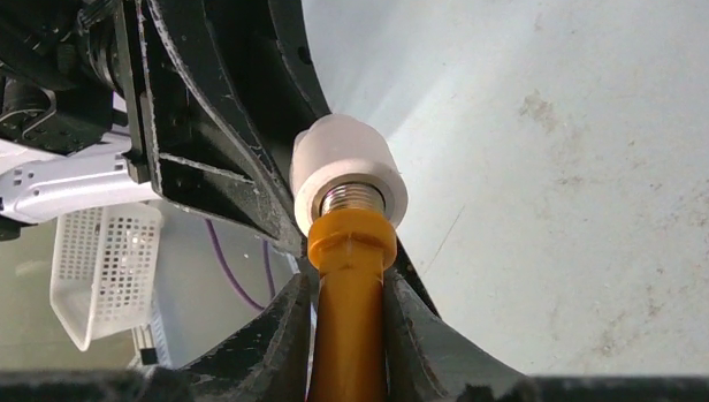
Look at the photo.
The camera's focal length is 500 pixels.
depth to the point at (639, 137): 32.3 cm.
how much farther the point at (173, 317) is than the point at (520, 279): 40.8 cm.
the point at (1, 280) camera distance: 129.0 cm.
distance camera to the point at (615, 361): 31.5 cm.
